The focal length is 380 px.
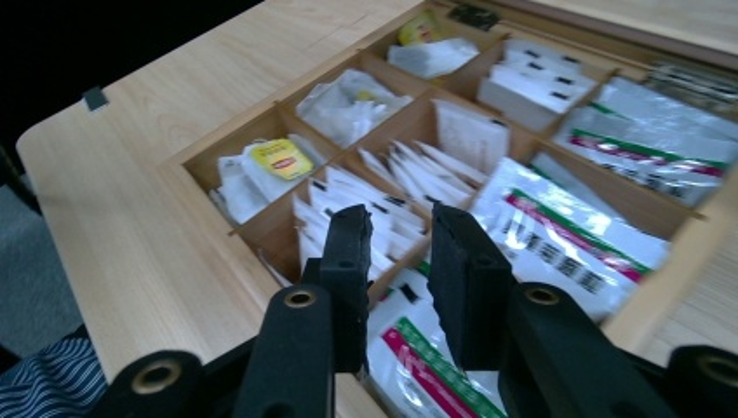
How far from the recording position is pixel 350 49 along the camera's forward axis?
0.854 ft

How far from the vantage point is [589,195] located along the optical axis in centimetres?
17.8

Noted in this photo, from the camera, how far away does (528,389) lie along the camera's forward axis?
0.216 ft

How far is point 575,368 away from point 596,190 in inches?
5.87

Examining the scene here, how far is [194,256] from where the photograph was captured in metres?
0.27

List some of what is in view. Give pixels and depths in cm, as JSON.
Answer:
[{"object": "yellow-tagged tea bag", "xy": [281, 159], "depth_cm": 22.3}]

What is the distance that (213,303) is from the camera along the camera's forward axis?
9.58 inches

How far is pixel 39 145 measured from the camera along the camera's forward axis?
0.38 meters

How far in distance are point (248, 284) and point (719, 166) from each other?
206mm

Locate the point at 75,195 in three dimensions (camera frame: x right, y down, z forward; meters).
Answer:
(-0.254, -0.011, 0.326)

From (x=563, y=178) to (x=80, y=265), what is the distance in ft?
1.08

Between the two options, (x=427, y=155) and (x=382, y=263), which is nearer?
(x=382, y=263)

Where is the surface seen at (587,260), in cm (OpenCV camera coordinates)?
(8.3, 2.0, 14.3)

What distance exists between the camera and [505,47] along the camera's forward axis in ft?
0.80

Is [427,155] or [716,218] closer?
[716,218]

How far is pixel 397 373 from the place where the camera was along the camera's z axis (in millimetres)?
145

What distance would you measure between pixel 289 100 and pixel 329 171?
0.245 ft

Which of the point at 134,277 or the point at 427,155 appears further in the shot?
the point at 134,277
